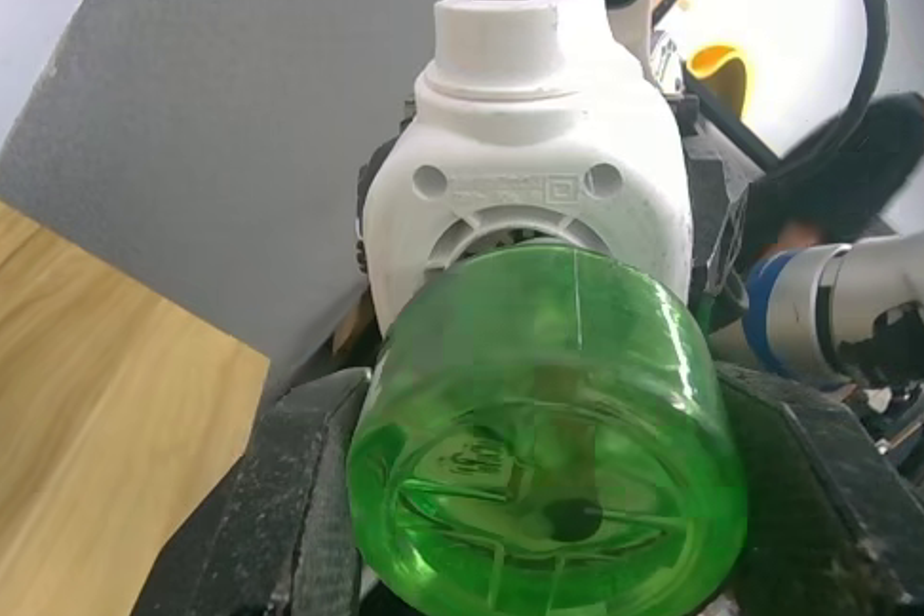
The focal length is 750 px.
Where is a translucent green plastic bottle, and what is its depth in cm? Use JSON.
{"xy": [546, 481], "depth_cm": 8.4}
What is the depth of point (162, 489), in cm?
44.1
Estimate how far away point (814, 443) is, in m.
0.07
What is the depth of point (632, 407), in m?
0.08
